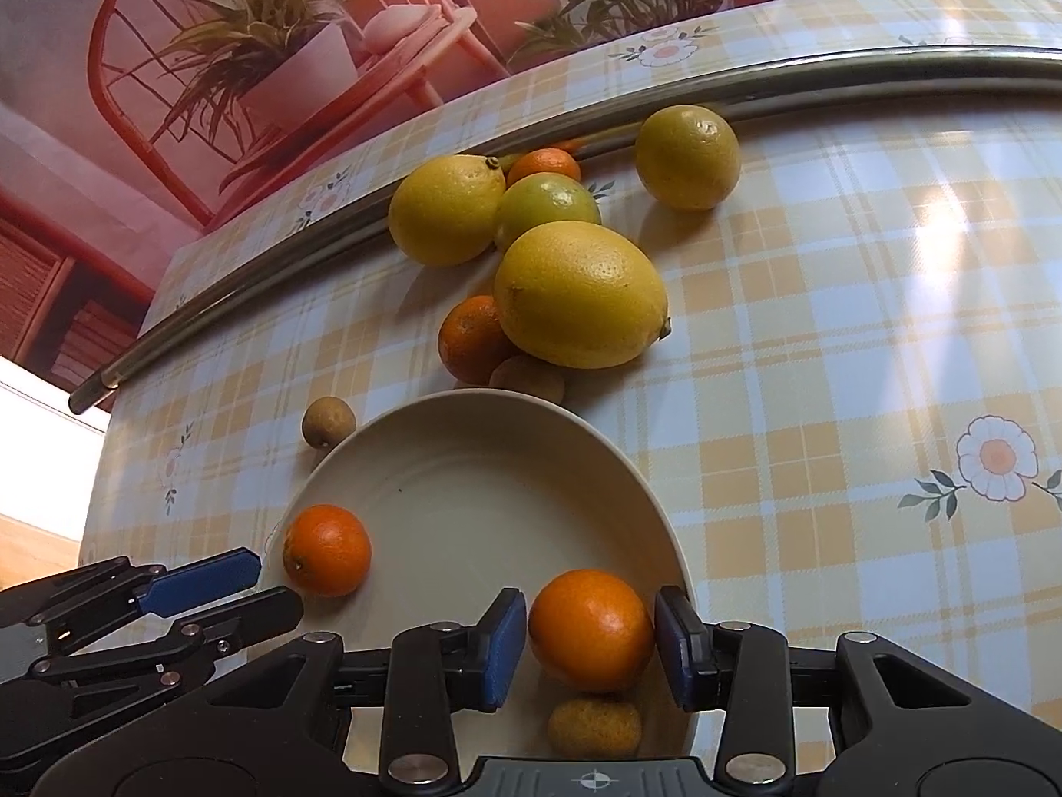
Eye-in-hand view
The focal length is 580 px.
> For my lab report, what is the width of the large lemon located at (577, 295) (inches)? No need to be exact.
2
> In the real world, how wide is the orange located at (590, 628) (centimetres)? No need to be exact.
3
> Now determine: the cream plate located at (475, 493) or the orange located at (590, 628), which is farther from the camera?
cream plate
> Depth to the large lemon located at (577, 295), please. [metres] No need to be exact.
0.18
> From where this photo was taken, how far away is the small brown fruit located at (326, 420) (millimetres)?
249
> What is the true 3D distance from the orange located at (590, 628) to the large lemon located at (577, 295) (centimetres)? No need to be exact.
11
